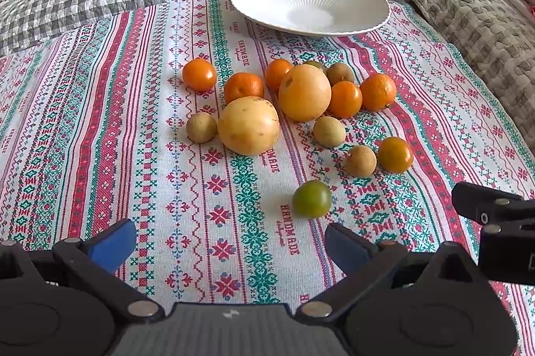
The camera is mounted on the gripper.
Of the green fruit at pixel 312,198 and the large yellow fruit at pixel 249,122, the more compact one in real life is the green fruit.
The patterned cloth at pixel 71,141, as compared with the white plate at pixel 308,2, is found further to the left in the image.
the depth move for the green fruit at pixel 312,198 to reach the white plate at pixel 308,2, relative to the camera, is farther
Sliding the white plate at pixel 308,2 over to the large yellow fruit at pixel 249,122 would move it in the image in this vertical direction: down.
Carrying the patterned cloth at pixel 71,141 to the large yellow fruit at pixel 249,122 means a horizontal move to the right in the frame.
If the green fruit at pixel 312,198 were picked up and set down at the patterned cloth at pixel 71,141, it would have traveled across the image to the left.
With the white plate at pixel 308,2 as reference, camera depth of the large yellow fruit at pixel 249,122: closer.
